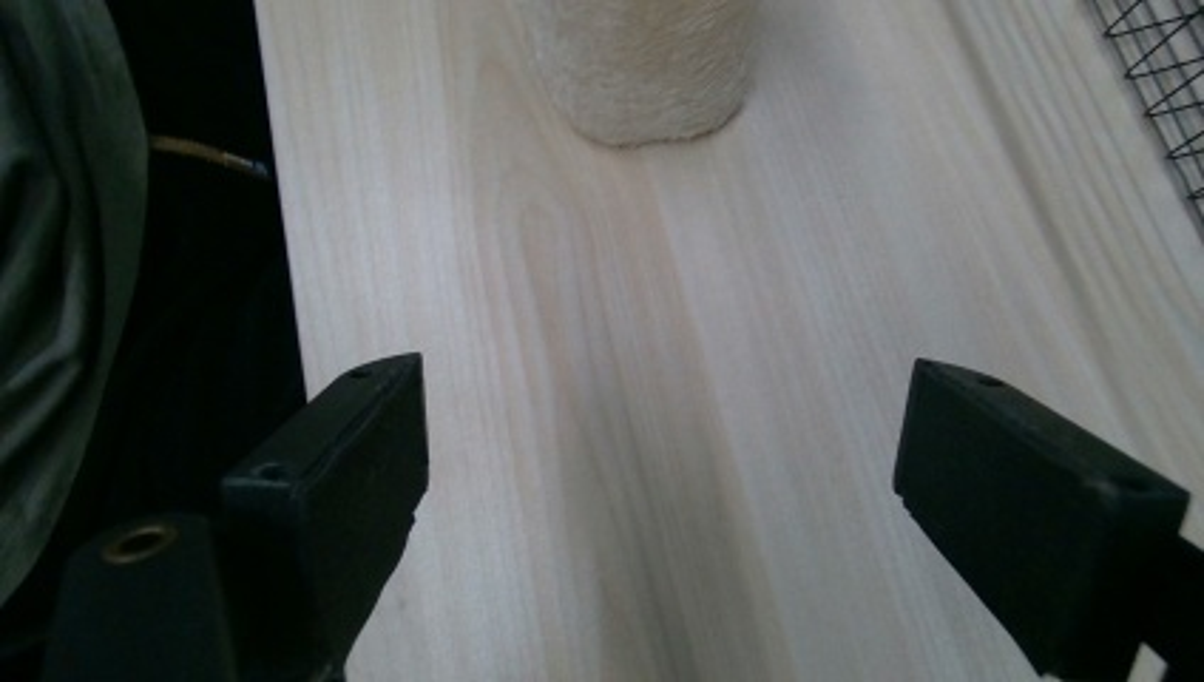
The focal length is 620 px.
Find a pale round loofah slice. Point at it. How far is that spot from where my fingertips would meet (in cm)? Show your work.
Where the fingertips would meet: at (649, 376), depth ≈ 11.2 cm
Pale round loofah slice: at (640, 61), depth ≈ 14.5 cm
Ahead = object depth - fingertip depth = 14.5 - 11.2 = 3.3 cm
Right of the fingertips ≈ 0.0 cm
Down from the fingertips ≈ -7.2 cm
Distance = √(ahead² + right² + down²) = √(3.3² + 0.0² + (-7.2)²) = 7.9 cm
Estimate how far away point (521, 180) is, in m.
0.177
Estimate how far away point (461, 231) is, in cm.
17.4
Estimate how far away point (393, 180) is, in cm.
17.9
